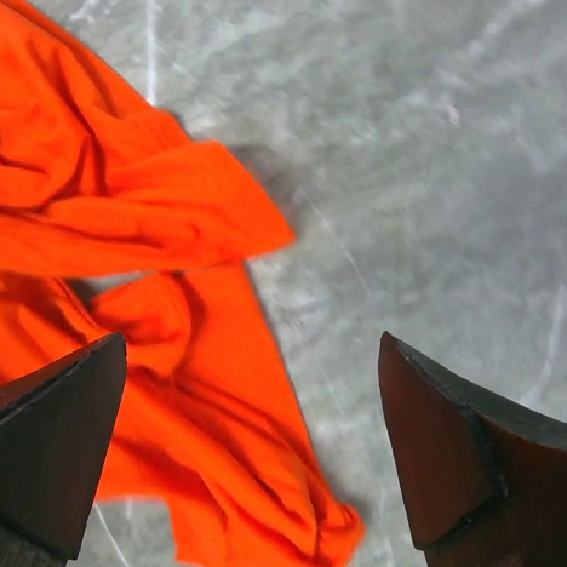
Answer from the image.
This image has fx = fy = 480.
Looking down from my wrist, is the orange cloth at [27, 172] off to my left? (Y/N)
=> Y
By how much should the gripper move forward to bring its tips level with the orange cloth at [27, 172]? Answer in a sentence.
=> The forward distance from the fingertips along the gripper's axis to the orange cloth at [27, 172] is 0.117 m.
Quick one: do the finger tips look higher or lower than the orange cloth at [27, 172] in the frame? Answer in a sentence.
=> In the frame, the finger tips appear lower than the orange cloth at [27, 172].
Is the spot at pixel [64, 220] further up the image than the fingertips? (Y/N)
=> Y.
